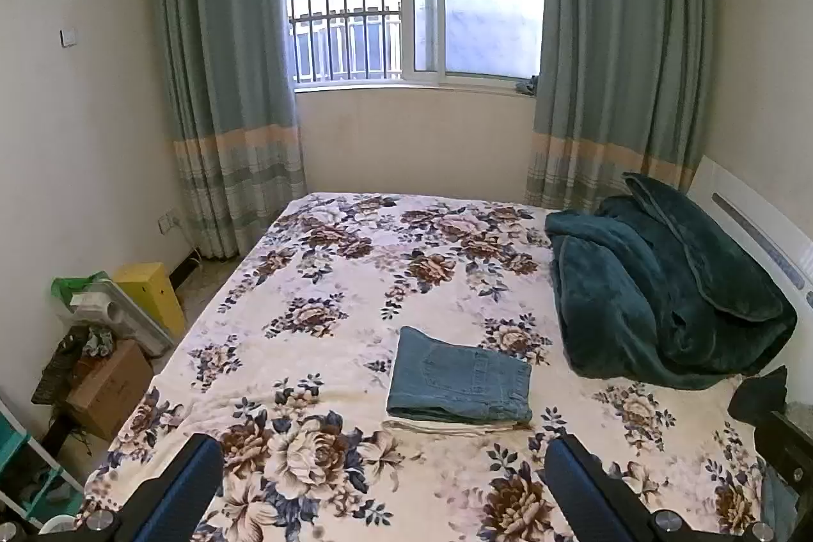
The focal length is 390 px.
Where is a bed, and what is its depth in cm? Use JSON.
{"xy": [315, 297], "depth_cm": 115.6}
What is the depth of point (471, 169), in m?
1.743
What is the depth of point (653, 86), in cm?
118.2
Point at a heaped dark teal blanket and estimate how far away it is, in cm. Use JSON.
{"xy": [667, 291], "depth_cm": 83.3}
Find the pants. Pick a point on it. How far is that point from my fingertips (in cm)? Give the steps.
Where the fingertips would meet: pixel (380, 422), depth ≈ 13.1 cm
Pants: pixel (458, 386), depth ≈ 85.0 cm
Forward = object depth − fingertip depth = 85.0 − 13.1 = 71.9 cm
Right of the fingertips ≈ 17.3 cm
Down from the fingertips ≈ 11.3 cm
Total distance = √(forward² + right² + down²) = √(71.9² + 17.3² + 11.3²) = 74.8 cm
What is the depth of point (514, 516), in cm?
64.3
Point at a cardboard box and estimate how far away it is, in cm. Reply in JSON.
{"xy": [106, 393], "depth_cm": 127.2}
